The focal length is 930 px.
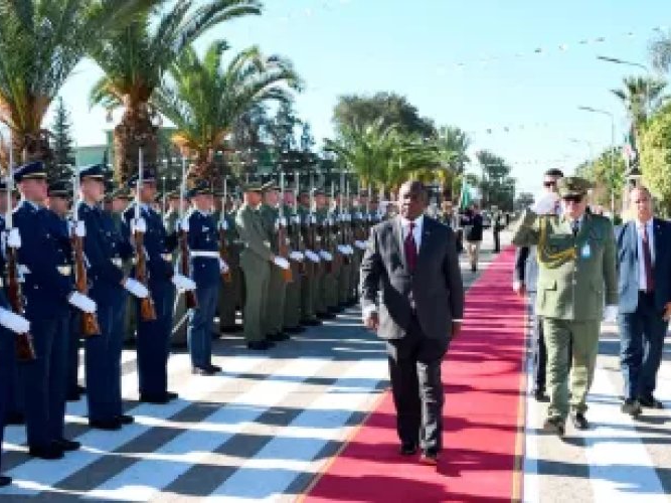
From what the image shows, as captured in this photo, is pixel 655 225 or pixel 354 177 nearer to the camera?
pixel 655 225

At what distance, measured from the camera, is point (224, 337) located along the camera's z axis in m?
12.2

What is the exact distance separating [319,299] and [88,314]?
790 centimetres

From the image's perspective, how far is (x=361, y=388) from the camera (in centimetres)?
873

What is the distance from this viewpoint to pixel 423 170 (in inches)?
1610

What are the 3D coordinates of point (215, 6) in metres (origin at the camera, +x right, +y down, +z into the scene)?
(-2.30, -4.71, 17.93)

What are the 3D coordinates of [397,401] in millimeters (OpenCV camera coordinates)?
(427, 1030, 6335)

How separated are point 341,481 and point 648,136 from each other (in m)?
25.1

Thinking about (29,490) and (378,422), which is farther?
(378,422)

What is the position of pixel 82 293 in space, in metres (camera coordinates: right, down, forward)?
(-1.83, 0.30, 6.82)

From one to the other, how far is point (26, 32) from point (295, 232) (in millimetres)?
5035

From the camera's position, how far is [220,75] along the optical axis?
21980mm

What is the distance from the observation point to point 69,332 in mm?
6938

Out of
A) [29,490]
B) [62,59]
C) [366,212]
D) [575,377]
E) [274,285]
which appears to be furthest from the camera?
[366,212]

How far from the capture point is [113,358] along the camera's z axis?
7.42 meters

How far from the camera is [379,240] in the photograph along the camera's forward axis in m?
6.28

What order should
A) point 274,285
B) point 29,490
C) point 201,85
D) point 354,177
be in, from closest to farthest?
point 29,490, point 274,285, point 201,85, point 354,177

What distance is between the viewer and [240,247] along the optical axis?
12.6 metres

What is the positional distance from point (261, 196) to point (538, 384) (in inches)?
188

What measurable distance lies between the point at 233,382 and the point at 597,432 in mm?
3625

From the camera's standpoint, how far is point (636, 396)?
7568mm

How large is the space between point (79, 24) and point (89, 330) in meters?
8.88

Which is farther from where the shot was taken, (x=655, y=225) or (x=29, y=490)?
(x=655, y=225)
